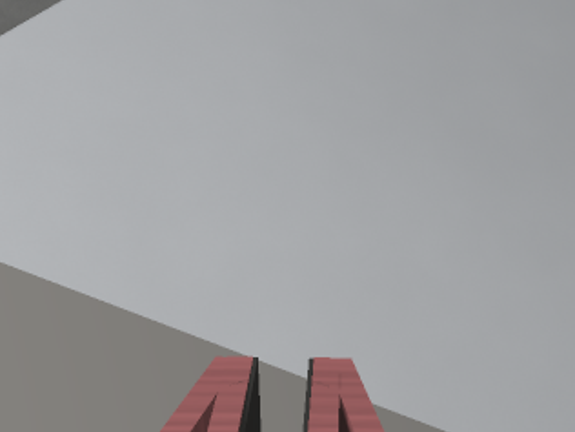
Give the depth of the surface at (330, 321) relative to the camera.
Estimated at 8.5 inches.
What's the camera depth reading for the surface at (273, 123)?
About 9.6 inches.
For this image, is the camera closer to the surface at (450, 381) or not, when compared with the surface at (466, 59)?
Yes
